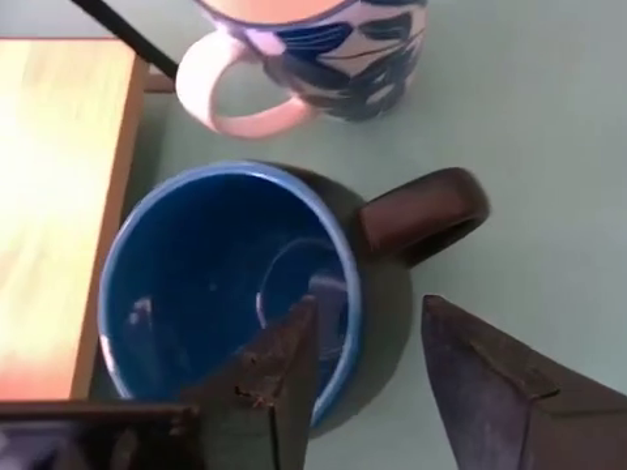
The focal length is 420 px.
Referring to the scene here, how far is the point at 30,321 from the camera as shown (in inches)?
8.78

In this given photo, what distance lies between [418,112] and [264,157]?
0.088 metres

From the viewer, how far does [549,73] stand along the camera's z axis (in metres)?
0.201

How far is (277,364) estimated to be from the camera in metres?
0.069

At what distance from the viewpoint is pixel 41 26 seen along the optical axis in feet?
1.007

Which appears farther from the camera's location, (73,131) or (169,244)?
(73,131)

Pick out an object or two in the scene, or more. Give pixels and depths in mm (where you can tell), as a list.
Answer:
- leaf-patterned mug (308,52): 142 mm
- dark blue-lined mug (231,287)

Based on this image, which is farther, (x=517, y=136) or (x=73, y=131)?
(x=73, y=131)

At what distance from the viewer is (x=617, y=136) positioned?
0.620 feet

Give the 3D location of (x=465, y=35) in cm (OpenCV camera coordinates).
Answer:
(7.9, -10.3, 21.5)

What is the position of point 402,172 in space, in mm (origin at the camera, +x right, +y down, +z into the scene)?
(46, -32, 217)

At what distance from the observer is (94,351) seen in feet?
0.730

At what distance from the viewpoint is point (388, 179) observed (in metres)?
0.219

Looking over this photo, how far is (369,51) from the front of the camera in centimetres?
14.9

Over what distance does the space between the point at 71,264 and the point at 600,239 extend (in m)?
0.257

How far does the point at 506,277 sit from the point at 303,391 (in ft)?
0.498

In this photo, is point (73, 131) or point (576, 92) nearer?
point (576, 92)

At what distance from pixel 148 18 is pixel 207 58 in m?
0.167
